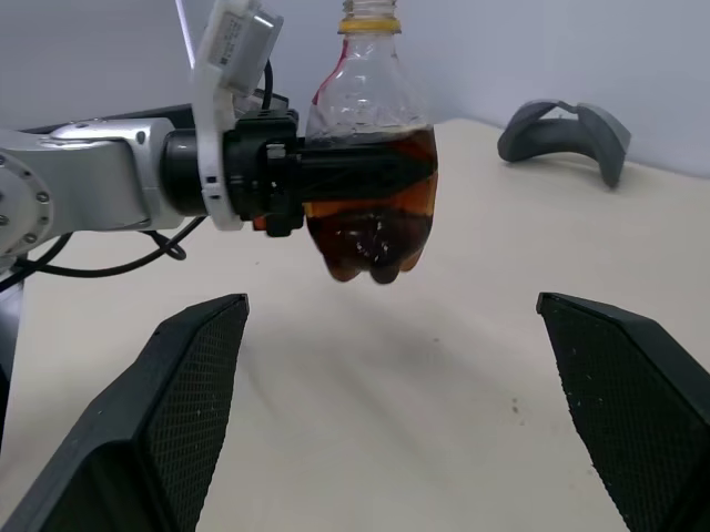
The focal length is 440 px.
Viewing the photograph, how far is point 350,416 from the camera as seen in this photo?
0.29 metres

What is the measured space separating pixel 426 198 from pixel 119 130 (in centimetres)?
17.0

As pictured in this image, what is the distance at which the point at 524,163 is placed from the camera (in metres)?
0.66

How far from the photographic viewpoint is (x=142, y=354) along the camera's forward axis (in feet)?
0.23

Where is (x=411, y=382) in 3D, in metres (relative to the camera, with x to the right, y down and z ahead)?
(0.040, 0.081, 0.311)

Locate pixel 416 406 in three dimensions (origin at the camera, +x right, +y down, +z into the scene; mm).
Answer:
(42, 92, 293)

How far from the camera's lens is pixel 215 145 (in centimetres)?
22.3

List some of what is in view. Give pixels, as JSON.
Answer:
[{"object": "small squat clear plastic bottle", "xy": [373, 231]}]

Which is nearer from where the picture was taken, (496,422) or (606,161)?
(496,422)

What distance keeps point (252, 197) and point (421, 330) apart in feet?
0.62

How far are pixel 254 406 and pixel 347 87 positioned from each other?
0.21m

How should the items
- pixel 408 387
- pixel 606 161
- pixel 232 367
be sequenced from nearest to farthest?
pixel 232 367
pixel 408 387
pixel 606 161

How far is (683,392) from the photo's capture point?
0.06 m

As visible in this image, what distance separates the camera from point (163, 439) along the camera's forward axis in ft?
0.20

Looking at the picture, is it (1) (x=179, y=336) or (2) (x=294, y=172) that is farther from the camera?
(2) (x=294, y=172)

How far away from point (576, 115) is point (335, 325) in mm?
505

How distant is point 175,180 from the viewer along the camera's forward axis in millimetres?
236

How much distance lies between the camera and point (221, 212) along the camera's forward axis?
0.774ft
